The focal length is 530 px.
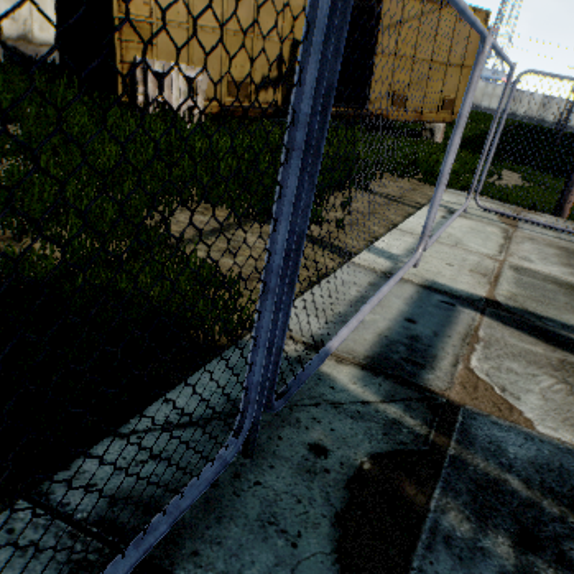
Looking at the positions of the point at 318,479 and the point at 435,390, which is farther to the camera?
the point at 435,390

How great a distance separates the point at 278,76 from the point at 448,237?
8662 mm

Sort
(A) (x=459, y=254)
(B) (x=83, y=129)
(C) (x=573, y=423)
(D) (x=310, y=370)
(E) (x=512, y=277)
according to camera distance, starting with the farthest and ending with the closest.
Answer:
(B) (x=83, y=129), (A) (x=459, y=254), (E) (x=512, y=277), (C) (x=573, y=423), (D) (x=310, y=370)

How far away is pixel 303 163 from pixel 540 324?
3737 mm

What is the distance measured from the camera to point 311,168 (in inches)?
79.9

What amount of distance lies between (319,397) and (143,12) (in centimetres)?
1101

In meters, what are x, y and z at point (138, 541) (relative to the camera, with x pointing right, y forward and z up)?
(-0.50, 1.68, -0.86)

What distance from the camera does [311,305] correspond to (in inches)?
168

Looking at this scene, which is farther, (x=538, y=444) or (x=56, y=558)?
(x=538, y=444)

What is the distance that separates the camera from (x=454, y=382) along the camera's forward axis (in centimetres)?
350

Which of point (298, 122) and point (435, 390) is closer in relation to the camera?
point (298, 122)

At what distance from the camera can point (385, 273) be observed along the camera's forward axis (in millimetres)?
5326

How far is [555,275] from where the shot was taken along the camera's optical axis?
643cm

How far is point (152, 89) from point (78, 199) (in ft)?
21.7

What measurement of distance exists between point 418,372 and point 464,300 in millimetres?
1758

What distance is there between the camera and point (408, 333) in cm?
410

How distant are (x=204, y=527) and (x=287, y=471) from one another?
0.52m

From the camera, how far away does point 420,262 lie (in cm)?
590

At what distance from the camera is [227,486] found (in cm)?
225

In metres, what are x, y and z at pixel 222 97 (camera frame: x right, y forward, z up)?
(-1.51, 13.28, 4.40)

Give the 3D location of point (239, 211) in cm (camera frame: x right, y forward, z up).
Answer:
(-57, 660, 87)

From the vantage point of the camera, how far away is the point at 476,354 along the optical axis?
13.0ft

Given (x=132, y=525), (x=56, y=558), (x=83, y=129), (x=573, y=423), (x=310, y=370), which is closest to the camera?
(x=56, y=558)
